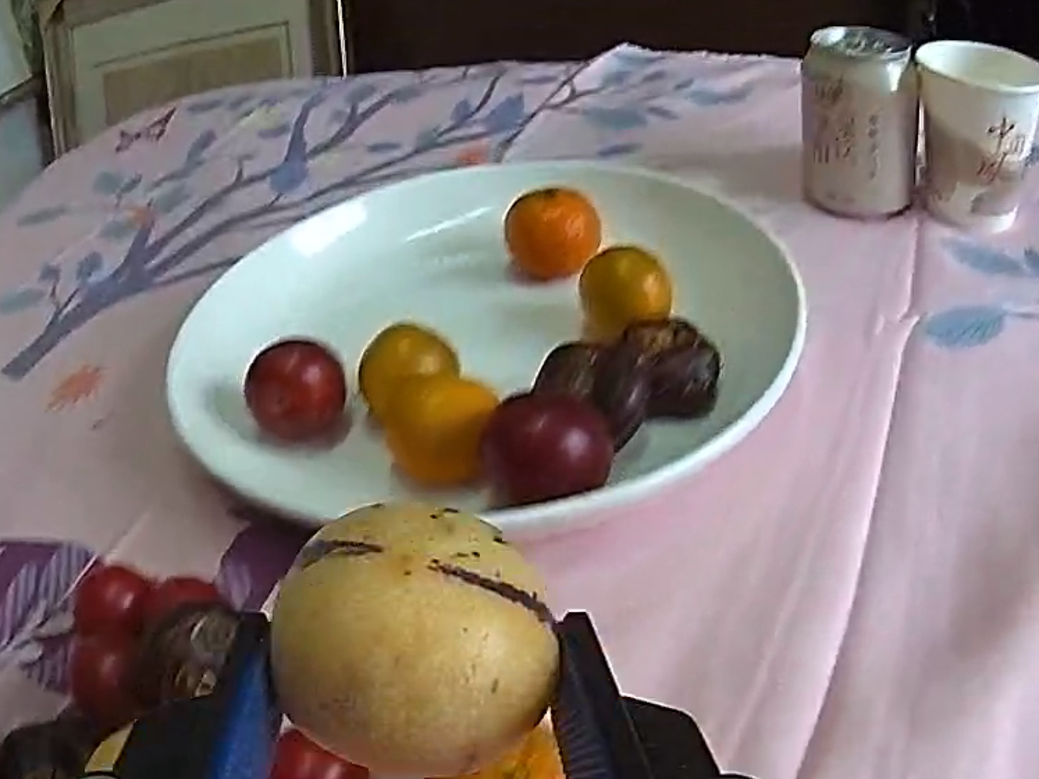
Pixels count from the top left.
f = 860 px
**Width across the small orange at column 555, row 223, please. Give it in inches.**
1.7 in

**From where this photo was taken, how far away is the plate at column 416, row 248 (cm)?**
42.8 cm

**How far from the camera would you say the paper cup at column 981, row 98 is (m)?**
0.317 m

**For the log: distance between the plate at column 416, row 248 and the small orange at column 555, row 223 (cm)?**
8.7 cm

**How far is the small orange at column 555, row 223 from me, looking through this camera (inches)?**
14.4 in

